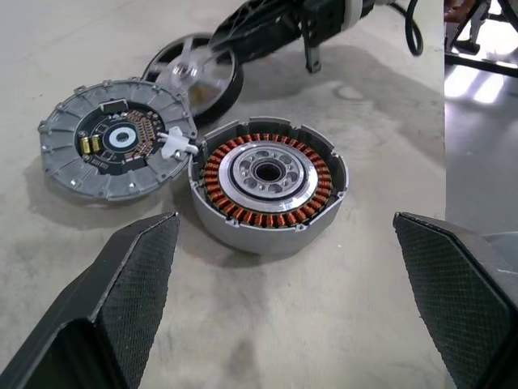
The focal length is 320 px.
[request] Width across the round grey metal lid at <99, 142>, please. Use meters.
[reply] It measures about 0.092 m.
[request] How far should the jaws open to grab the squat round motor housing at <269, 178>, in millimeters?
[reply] About 91 mm across.
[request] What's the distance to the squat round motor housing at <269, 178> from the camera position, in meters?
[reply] The camera is 0.198 m from the squat round motor housing at <269, 178>.
